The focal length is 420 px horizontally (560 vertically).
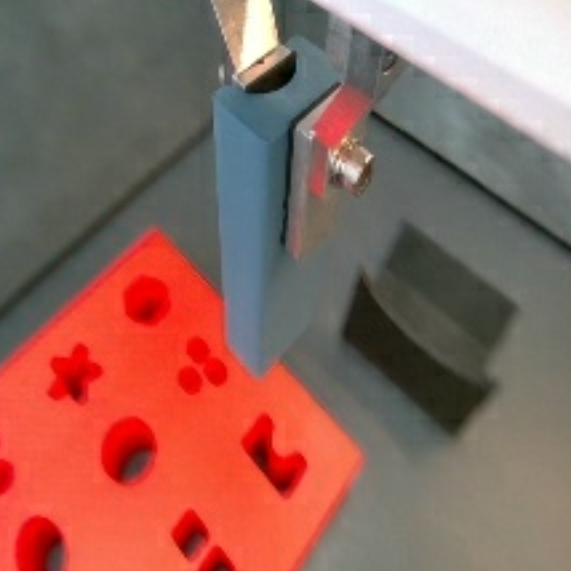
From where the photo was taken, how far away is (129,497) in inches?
10.57

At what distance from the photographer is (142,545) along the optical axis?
0.257m

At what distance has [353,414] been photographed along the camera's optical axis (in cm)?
36.4

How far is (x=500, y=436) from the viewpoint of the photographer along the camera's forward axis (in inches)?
14.46

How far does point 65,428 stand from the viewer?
0.932 ft

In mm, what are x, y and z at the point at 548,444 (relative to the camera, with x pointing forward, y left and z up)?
(368, -223, -102)

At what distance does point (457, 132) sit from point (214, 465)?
405 millimetres

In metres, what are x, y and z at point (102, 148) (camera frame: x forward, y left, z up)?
(0.426, 0.192, 0.108)

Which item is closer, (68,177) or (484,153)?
(68,177)

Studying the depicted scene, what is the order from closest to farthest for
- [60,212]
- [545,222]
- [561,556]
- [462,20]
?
[462,20]
[561,556]
[60,212]
[545,222]

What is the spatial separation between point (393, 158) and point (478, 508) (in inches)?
11.96

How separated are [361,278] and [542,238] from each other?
25.8 centimetres

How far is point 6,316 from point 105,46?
226 millimetres

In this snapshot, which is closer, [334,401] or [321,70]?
[321,70]

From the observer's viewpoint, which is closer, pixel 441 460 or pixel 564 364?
pixel 441 460

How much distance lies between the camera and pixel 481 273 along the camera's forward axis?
0.445m

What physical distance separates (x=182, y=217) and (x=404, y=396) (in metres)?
0.260

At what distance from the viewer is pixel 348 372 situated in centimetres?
38.2

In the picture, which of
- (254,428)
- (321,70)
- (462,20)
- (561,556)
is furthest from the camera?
(561,556)

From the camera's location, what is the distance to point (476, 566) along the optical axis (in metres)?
0.319

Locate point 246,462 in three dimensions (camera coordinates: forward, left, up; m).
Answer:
(0.287, 0.027, -0.092)

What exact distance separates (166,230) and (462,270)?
294 millimetres

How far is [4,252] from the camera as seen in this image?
0.368 m
